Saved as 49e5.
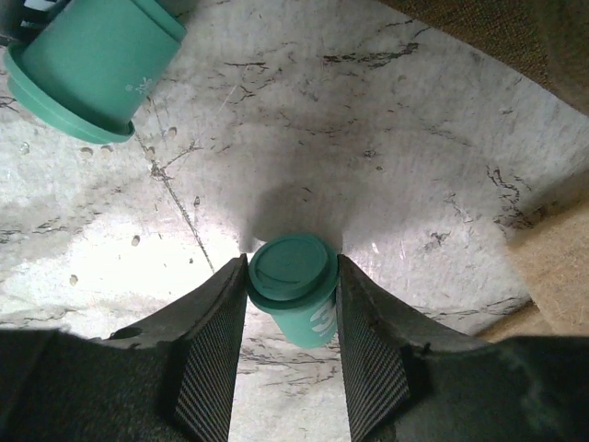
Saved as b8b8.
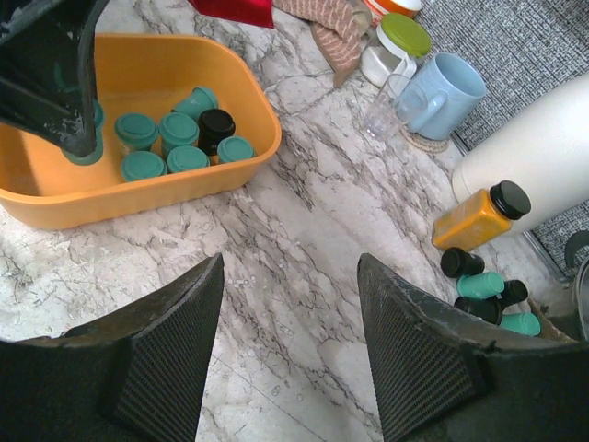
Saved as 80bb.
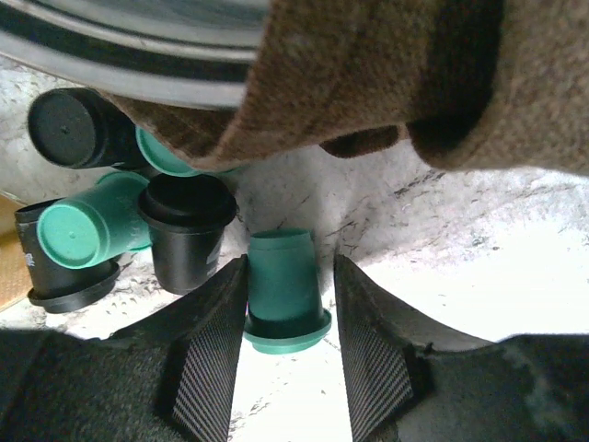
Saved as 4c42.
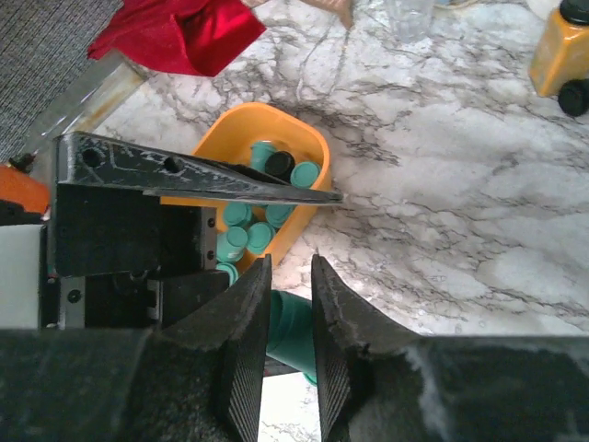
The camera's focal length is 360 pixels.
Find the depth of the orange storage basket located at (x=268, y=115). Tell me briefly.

Maybe 0.425 m.

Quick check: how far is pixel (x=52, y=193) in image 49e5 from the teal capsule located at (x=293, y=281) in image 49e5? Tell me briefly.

Straight line: 0.102 m.

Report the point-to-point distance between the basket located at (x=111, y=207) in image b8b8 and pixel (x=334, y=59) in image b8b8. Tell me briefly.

About 0.408 m.

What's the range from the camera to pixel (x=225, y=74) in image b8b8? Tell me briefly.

Its depth is about 0.385 m.

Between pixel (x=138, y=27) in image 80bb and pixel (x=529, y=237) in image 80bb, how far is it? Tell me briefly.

About 0.144 m, straight-line.

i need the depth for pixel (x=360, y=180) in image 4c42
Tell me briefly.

0.424 m.

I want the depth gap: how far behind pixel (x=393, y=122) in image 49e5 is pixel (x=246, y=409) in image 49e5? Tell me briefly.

By about 0.086 m.

